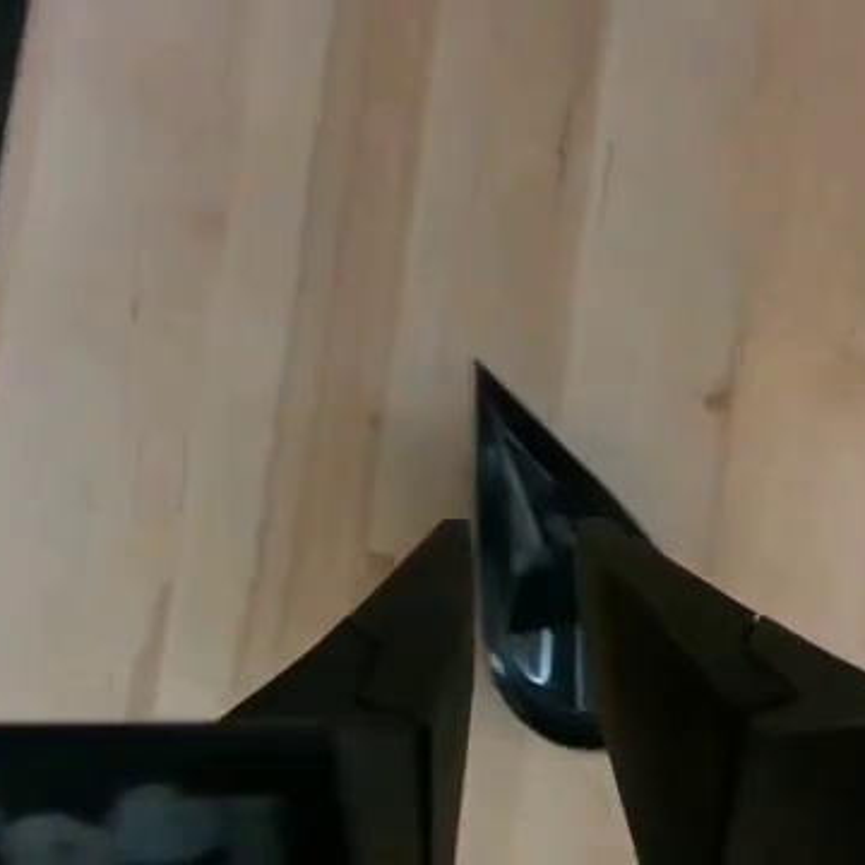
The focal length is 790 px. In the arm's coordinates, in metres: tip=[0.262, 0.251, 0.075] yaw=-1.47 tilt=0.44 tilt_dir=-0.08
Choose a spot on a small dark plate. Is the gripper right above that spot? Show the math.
Small dark plate: at (527, 565)
Where the gripper would land: (489, 530)
Gap right in the image ≈ 0.009 m
Gap up in the image ≈ -0.008 m
Image right, in the arm's axes = (cos(yaw), sin(yaw)) = (cos(-1.47), sin(-1.47)) = (0.101, -0.995)
Image up, in the arm's axes = (-sin(yaw), cos(yaw)) = (0.995, 0.101)
Move = gap right × image right + gap up × image up = 0.009 × (0.101, -0.995) + (-0.008) × (0.995, 0.101) = (-0.007, -0.010) m
Target = tip + move = (0.262, 0.251) + (-0.007, -0.010) = (0.255, 0.241) m
Distance to move = √((-0.007)² + (-0.010)²) = 0.012 m
Lined up (within 0.02 m)? 0.012 < 0.02, so yes
